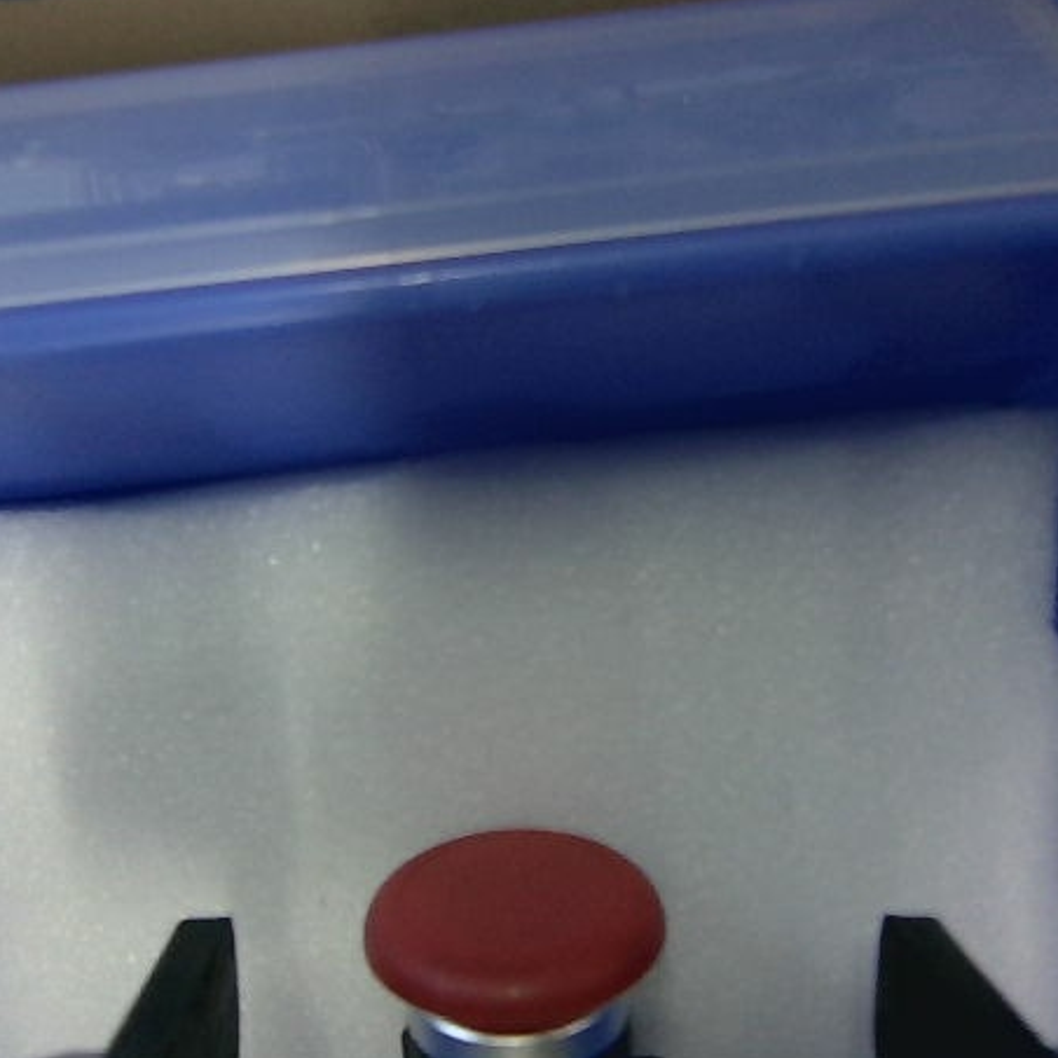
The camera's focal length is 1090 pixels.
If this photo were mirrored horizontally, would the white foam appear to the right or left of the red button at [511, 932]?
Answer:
left
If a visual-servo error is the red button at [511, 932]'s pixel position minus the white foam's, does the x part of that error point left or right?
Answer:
left
